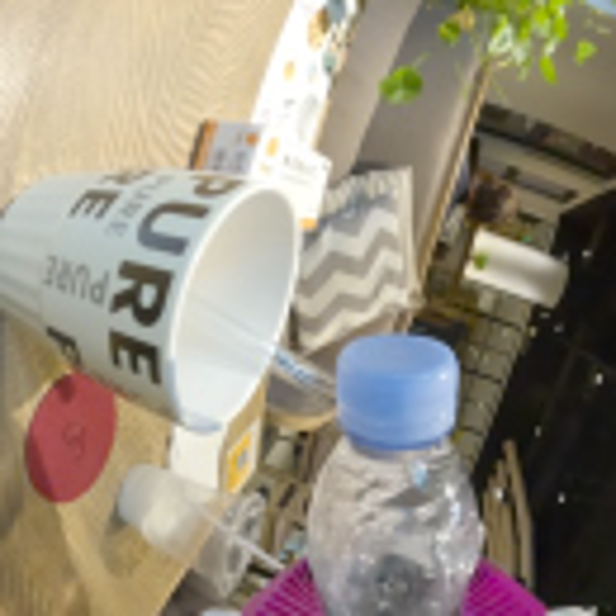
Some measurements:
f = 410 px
Now find how far the surface at (315, 277) is from the surface at (405, 471). Answer: 1.07 meters
Tell me the distance from the viewpoint to the surface at (315, 277). Answer: 1.14 meters
distance camera the surface at (476, 334) Answer: 5.89 meters
Find the distance between the surface at (575, 319) and the surface at (604, 338). Answer: 0.97 meters
Of the surface at (537, 120) and the surface at (225, 182), is the latter farther from the camera? Answer: no
Which is the far one, the surface at (575, 319) or the surface at (405, 471)? Answer: the surface at (575, 319)
Could you estimate how far the surface at (604, 338) is from the camera? Answer: 3.69 meters
